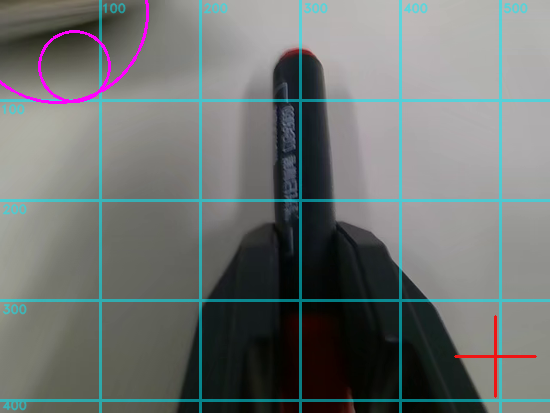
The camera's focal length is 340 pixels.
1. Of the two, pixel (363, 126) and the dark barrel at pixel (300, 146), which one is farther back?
Pixel (363, 126)
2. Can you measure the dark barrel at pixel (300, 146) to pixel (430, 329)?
Roughly 5.6cm
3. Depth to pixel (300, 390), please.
Roughly 7.0cm
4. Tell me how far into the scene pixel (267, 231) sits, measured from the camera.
Roughly 8.6cm
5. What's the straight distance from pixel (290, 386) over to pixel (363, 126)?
Roughly 9.8cm
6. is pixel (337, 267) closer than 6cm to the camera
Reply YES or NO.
NO
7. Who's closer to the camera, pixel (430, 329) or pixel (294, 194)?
Pixel (430, 329)
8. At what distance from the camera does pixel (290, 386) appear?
Roughly 7.1cm
